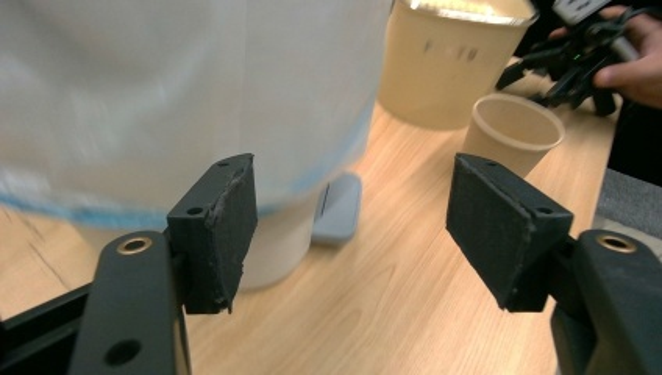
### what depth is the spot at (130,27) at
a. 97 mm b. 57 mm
a.

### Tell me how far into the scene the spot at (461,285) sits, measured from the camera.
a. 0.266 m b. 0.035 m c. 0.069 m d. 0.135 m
a.

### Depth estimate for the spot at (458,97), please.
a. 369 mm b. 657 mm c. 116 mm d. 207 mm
a.

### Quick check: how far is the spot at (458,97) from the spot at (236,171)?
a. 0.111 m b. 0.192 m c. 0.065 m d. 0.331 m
d.

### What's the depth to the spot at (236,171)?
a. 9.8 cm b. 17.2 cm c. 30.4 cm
a.

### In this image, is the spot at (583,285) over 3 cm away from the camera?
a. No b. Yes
b.

